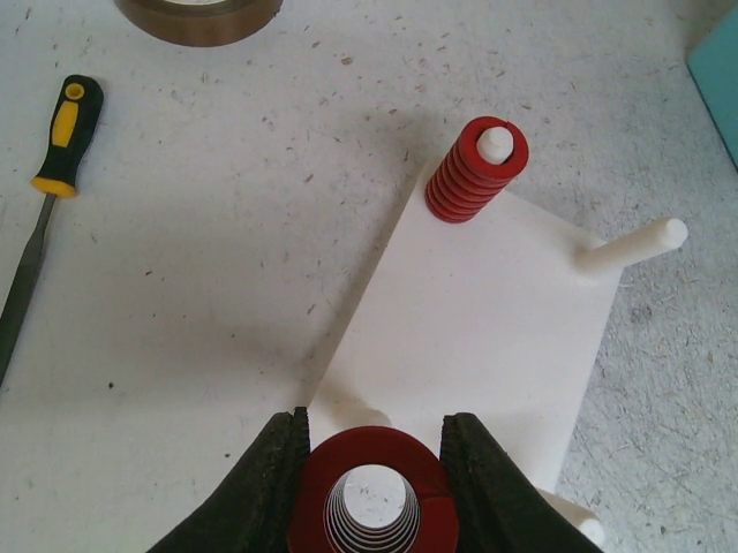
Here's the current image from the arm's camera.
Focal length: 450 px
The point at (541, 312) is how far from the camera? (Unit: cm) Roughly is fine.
~24 centimeters

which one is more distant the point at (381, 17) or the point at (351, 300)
the point at (381, 17)

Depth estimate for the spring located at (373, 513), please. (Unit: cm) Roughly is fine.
~21 centimeters

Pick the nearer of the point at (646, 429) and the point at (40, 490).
the point at (40, 490)

